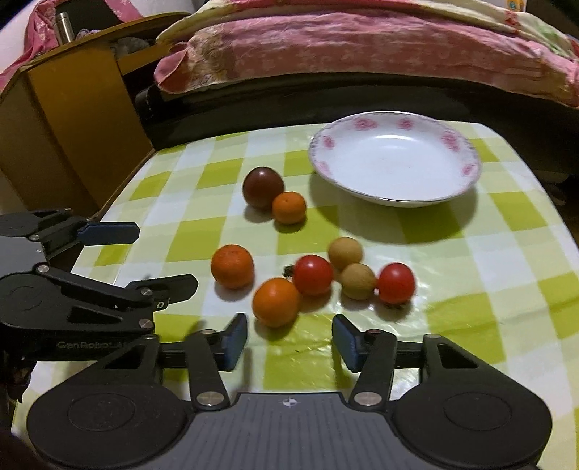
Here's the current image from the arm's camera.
Question: Which of the two, the dark plum-coloured fruit or the spot at pixel <145, 152>, is further from the camera? (Use "None" if it's out of view.)
Answer: The spot at pixel <145, 152>.

Question: Can the camera see the empty flower-rimmed plate right now? True or false?
Answer: True.

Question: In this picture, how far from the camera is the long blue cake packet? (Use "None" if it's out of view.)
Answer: None

